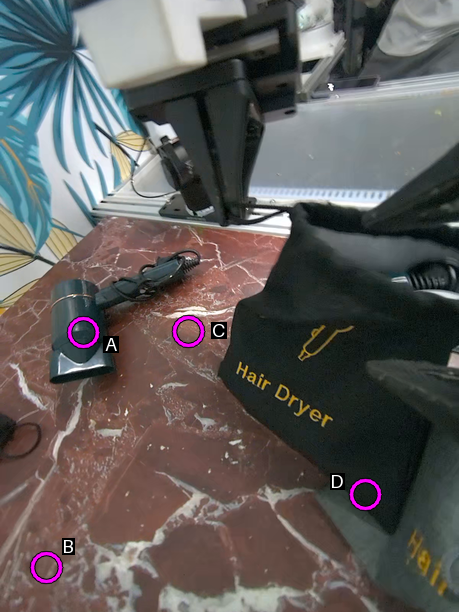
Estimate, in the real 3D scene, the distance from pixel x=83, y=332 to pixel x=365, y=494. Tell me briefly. Somewhere around 33.3 centimetres.
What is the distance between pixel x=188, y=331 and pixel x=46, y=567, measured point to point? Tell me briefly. The distance is about 26.7 centimetres.
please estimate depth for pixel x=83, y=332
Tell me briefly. Roughly 34.5 centimetres from the viewpoint.
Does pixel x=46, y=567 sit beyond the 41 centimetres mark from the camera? No
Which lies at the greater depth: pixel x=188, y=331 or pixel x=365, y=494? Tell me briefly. Pixel x=188, y=331 is the farther one.
